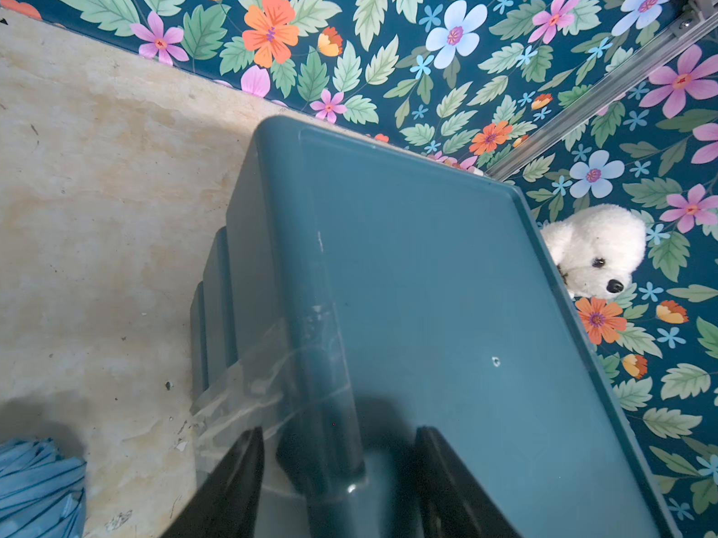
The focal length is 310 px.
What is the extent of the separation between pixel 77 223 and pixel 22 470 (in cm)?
18.0

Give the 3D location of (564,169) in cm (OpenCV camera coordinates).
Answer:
(44.4, -20.1, 68.3)

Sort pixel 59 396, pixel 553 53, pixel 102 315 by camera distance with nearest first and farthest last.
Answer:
pixel 59 396 → pixel 102 315 → pixel 553 53

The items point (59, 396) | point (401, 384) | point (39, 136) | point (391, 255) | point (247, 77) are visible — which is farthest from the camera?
point (247, 77)

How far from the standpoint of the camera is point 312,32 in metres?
0.409

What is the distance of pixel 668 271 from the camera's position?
552mm

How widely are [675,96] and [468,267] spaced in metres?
0.679

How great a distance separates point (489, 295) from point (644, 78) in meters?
0.698

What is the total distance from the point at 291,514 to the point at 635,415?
748 mm

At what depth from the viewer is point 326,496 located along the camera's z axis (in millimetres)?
77

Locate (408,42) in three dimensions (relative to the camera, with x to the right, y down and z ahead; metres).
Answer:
(0.072, -0.315, 0.456)

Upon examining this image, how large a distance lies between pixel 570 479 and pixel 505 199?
5.92 inches

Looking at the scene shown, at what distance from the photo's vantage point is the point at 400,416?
102 mm

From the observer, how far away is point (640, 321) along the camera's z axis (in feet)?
1.897

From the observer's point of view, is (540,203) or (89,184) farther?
(540,203)

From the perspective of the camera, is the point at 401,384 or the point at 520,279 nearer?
the point at 401,384

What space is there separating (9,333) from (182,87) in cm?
30.4

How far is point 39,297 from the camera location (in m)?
0.219

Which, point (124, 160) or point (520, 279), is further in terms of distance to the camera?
point (124, 160)

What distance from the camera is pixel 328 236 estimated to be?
11.5 cm

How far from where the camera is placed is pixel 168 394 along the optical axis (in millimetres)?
241

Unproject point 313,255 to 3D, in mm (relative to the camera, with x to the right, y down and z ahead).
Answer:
(-16, -4, 103)

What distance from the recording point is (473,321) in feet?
0.473
